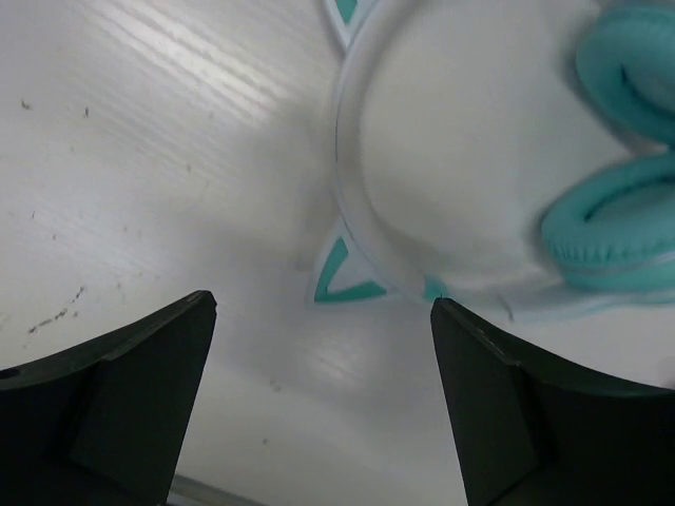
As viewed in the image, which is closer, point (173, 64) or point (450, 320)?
point (450, 320)

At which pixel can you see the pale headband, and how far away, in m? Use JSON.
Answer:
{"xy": [353, 200], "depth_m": 0.219}

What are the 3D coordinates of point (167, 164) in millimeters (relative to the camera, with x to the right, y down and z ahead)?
(-83, -45, 202)

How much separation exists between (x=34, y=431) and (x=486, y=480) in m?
0.089

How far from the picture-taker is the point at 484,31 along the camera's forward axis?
0.204 meters

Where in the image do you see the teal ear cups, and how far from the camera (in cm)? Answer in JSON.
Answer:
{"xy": [622, 238], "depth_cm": 17.8}

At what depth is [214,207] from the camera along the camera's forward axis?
0.211m

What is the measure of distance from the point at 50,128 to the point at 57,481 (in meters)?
0.176

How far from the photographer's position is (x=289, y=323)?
23.4cm

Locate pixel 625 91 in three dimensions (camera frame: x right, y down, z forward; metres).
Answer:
(0.139, -0.080, 0.197)

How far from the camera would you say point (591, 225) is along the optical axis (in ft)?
0.642

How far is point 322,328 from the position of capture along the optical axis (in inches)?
9.35

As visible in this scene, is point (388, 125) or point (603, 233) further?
point (388, 125)

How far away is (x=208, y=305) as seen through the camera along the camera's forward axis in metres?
0.144

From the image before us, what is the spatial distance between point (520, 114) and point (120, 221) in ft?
0.702

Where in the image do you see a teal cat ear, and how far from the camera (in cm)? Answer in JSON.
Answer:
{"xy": [343, 276], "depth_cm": 20.6}

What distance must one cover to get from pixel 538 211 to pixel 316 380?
6.35 inches

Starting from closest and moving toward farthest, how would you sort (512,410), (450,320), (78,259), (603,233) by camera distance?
(512,410), (450,320), (603,233), (78,259)

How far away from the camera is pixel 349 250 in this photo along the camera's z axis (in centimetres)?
20.4

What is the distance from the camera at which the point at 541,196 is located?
0.232 meters
